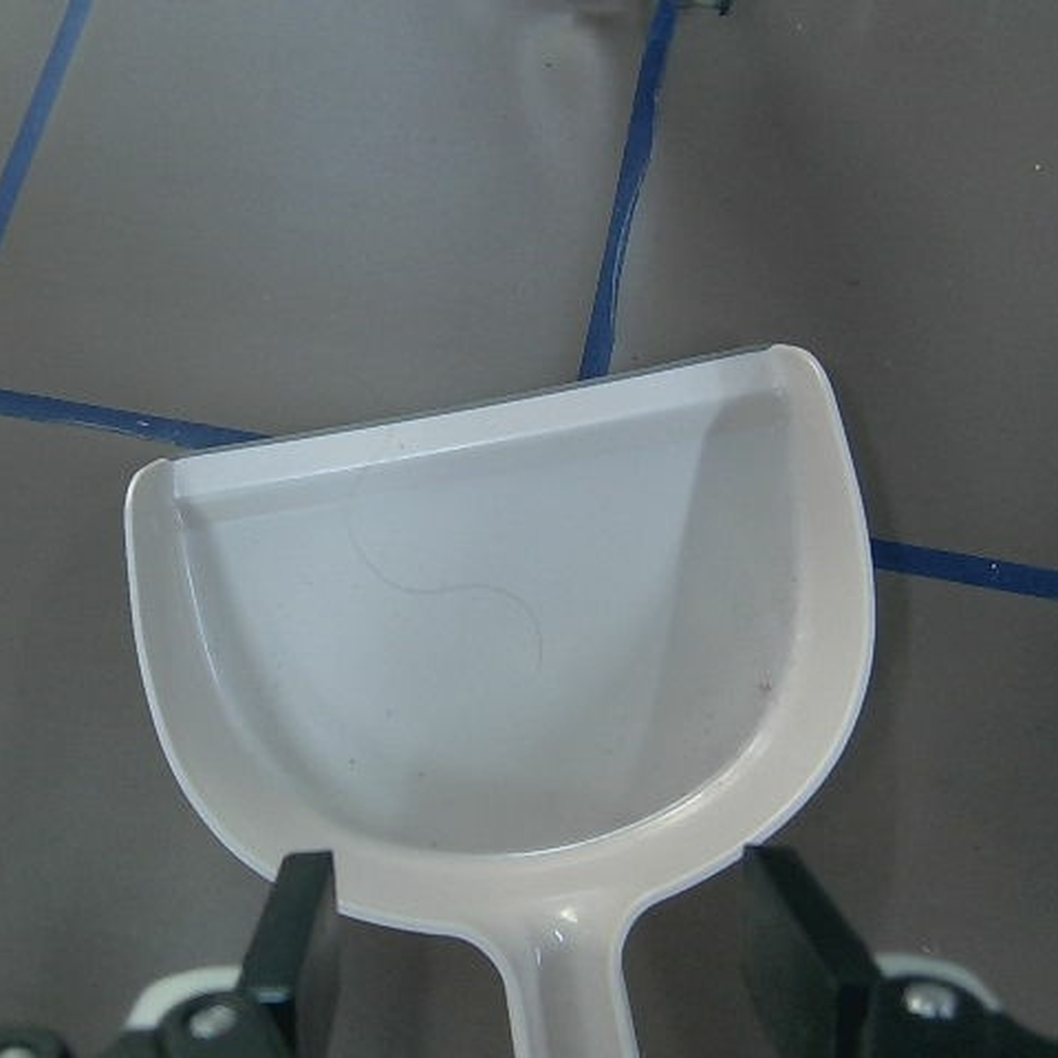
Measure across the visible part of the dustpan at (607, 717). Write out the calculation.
True span: about 20.2 cm
Endpoints: (188, 797), (866, 669)
Span in pixels = sqrt((866 - 188)^2 + (797 - 669)^2) = 690 px
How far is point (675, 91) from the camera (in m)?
0.397
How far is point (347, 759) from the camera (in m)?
0.332
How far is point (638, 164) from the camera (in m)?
0.389
